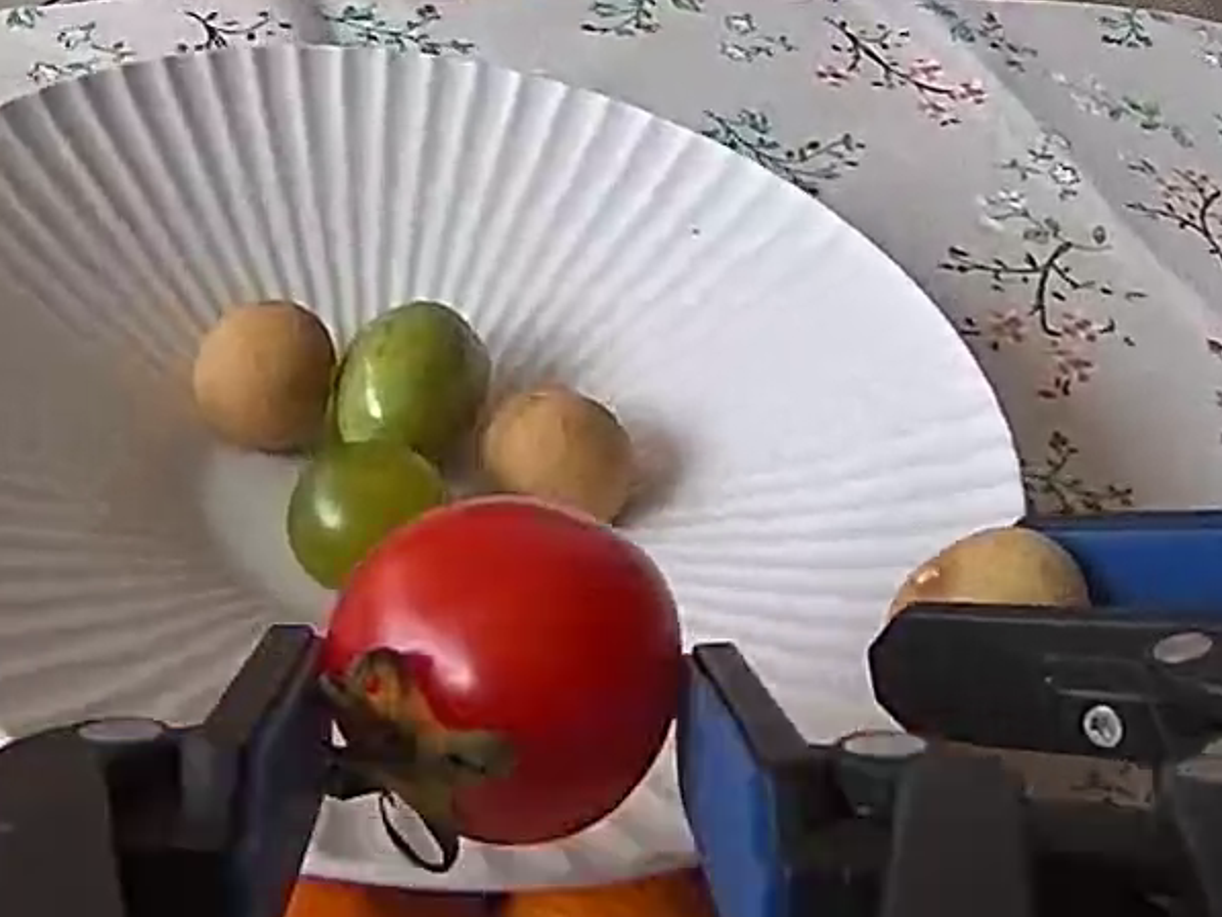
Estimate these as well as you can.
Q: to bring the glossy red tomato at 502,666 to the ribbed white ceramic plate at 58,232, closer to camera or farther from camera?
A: farther
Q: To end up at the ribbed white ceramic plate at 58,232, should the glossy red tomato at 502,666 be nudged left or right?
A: left
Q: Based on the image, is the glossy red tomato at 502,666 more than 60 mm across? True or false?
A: False
